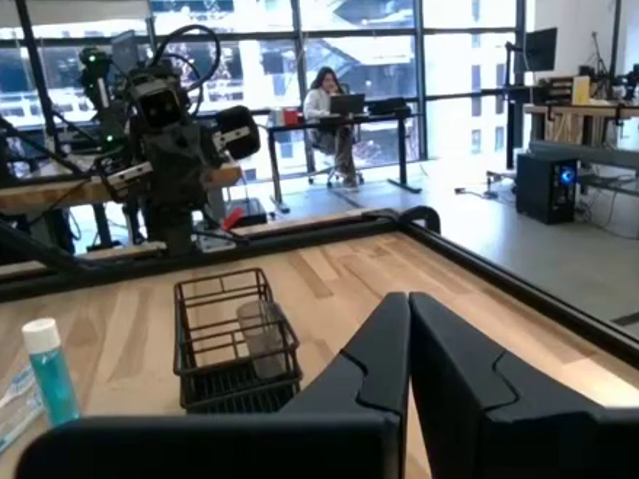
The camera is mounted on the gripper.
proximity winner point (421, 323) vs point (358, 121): Point (421, 323).
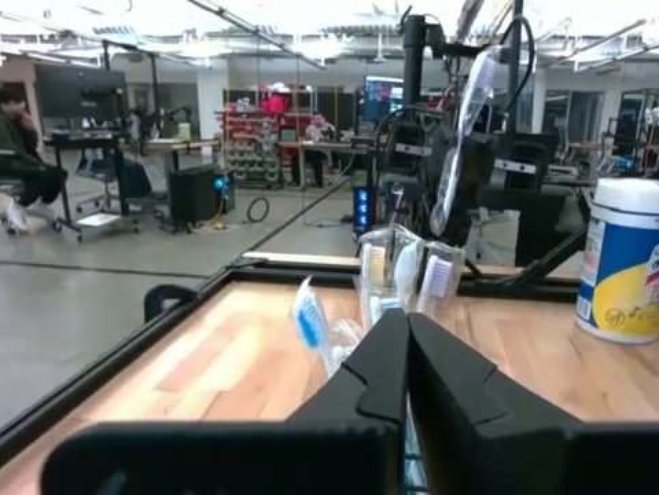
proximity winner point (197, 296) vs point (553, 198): Point (197, 296).
